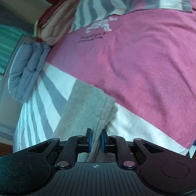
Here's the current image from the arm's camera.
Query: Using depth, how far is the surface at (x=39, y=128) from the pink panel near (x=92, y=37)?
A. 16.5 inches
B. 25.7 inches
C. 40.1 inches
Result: A. 16.5 inches
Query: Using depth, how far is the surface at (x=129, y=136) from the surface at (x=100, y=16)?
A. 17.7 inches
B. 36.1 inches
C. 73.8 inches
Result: A. 17.7 inches
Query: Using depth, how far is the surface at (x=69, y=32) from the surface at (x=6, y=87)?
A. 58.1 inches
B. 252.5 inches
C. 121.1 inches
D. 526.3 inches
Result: A. 58.1 inches
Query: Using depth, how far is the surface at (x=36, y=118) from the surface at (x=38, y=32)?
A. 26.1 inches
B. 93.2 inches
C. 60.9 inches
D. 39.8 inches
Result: A. 26.1 inches
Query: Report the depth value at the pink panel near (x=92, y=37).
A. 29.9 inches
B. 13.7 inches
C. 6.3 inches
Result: B. 13.7 inches
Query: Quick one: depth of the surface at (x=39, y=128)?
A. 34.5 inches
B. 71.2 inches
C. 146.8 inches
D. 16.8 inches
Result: D. 16.8 inches
